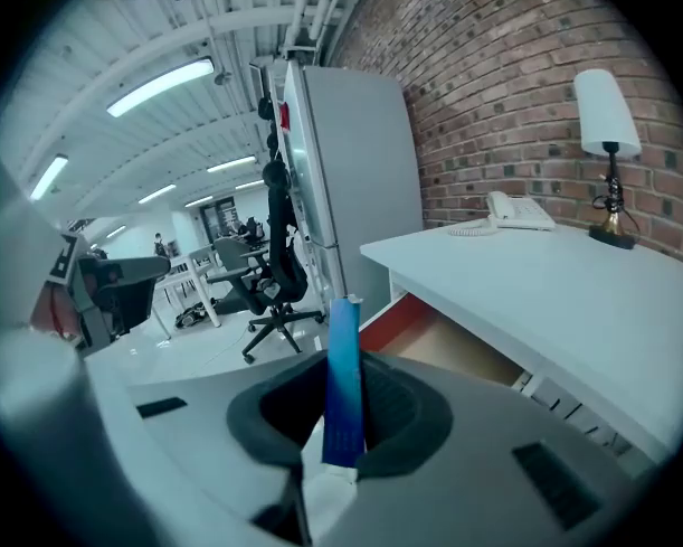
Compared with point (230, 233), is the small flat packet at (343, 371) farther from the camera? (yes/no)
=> No.
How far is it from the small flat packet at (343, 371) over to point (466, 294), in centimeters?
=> 13.8cm.
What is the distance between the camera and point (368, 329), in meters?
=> 0.380m.
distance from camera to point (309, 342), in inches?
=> 43.4in.
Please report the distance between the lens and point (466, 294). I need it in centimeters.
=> 14.4cm.
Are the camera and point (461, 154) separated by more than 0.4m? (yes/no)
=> Yes.
